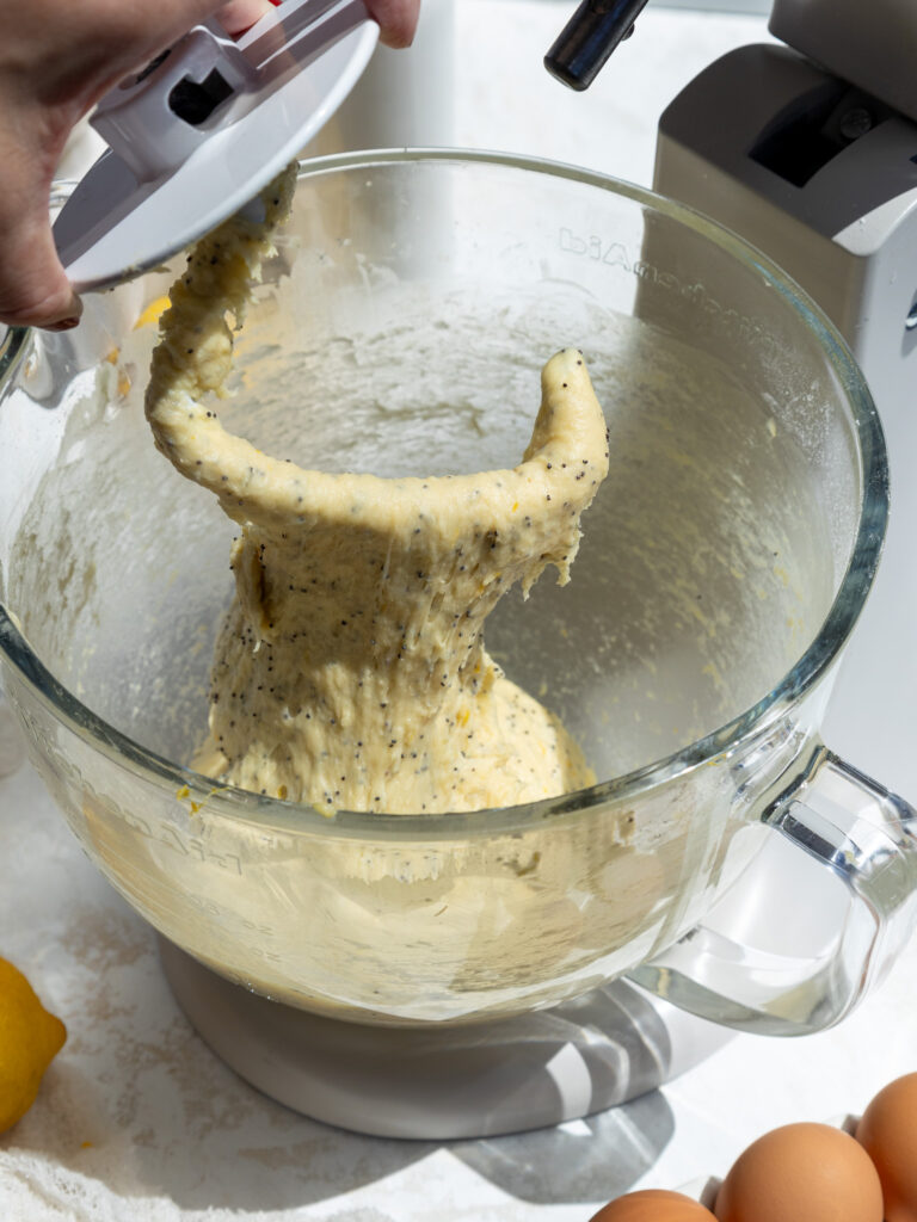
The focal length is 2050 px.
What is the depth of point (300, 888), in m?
0.464
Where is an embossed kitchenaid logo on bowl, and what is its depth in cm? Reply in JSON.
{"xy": [670, 285], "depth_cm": 55.3}
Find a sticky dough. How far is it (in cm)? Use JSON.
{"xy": [371, 582], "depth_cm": 49.4}
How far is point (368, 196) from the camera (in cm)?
56.4
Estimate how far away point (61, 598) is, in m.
0.543
